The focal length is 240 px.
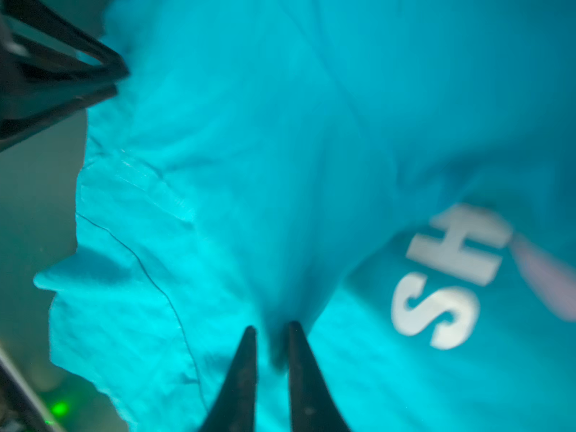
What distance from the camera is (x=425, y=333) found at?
117 millimetres

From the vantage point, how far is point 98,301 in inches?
6.96

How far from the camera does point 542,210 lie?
10.0 centimetres

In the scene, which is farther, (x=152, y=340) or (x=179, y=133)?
(x=152, y=340)

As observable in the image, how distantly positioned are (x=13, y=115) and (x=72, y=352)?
19.0 centimetres

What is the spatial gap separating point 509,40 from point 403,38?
3.7cm

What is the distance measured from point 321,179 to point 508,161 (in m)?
0.071

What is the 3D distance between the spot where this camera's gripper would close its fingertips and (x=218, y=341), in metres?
0.072

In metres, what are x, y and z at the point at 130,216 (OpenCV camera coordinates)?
(-0.110, 0.000, 0.160)

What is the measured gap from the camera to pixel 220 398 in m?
0.063

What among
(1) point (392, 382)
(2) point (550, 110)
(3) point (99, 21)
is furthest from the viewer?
(3) point (99, 21)

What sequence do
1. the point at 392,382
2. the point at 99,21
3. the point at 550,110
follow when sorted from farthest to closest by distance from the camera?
the point at 99,21
the point at 392,382
the point at 550,110

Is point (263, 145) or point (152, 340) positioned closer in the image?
point (263, 145)

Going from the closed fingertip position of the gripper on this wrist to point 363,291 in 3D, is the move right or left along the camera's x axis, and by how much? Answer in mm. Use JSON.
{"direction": "right", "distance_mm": 45}

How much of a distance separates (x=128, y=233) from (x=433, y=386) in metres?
0.192

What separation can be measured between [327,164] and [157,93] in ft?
0.373

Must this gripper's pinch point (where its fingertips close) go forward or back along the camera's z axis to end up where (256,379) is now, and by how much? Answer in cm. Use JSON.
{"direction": "back", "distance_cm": 2.1}

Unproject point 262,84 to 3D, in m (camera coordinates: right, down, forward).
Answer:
(-0.014, -0.064, 0.121)

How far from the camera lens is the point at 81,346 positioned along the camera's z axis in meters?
0.192

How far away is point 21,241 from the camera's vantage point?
0.672ft

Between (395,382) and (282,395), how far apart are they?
0.207 ft

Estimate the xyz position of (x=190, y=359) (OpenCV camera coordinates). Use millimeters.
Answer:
(-65, 89, 161)

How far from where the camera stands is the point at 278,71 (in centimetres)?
11.8

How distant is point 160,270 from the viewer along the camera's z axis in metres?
0.158

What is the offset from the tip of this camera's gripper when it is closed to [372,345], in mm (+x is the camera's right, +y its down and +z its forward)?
(51, 14, 31)

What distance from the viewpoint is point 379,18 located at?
0.105 metres

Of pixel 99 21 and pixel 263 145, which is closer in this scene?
pixel 263 145
